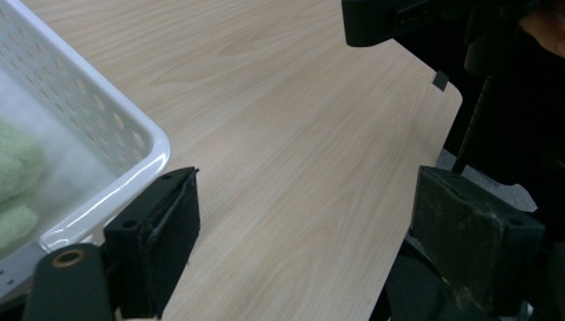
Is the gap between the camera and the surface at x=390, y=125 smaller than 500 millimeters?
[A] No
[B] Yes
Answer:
[B] Yes
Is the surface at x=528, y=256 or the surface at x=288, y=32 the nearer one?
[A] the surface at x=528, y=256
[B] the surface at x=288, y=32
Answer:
[A] the surface at x=528, y=256
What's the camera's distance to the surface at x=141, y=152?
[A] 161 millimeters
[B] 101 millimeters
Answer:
[A] 161 millimeters
